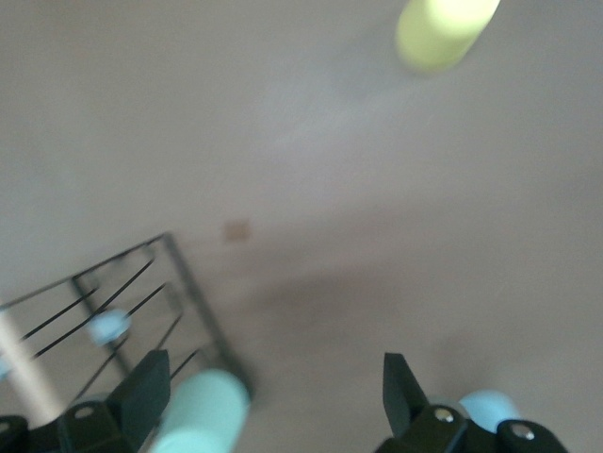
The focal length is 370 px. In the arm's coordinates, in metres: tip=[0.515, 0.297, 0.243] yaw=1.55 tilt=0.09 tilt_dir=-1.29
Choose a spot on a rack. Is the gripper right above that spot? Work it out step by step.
Rack: at (140, 293)
Where the gripper would land: (310, 250)
Offset right in the image ≈ -0.202 m
Offset up in the image ≈ -0.053 m
Image right, in the arm's axes = (cos(yaw), sin(yaw)) = (cos(1.55), sin(1.55)) = (0.021, 1.000)
Image up, in the arm's axes = (-sin(yaw), cos(yaw)) = (-1.000, 0.021)
Move = offset right · image right + offset up · image up = -0.202 · (0.021, 1.000) + (-0.053) · (-1.000, 0.021) = (0.049, -0.203) m
Goal = tip + move = (0.515, 0.297) + (0.049, -0.203) = (0.564, 0.094) m
Length of the move = √(0.049² + (-0.203)²) = 0.209 m
Lined up (within 0.02 m)? 0.209 ≥ 0.02, so no
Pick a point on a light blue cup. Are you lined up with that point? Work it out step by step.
Light blue cup: at (492, 408)
Where the gripper would land: (310, 250)
Offset right in the image ≈ 0.199 m
Offset up in the image ≈ -0.172 m
Image right, in the arm's axes = (cos(yaw), sin(yaw)) = (cos(1.55), sin(1.55)) = (0.021, 1.000)
Image up, in the arm's axes = (-sin(yaw), cos(yaw)) = (-1.000, 0.021)
Move = offset right · image right + offset up · image up = 0.199 · (0.021, 1.000) + (-0.172) · (-1.000, 0.021) = (0.176, 0.195) m
Goal = tip + move = (0.515, 0.297) + (0.176, 0.195) = (0.691, 0.492) m
Length of the move = √(0.176² + 0.195²) = 0.263 m
Lined up (within 0.02 m)? 0.263 ≥ 0.02, so no
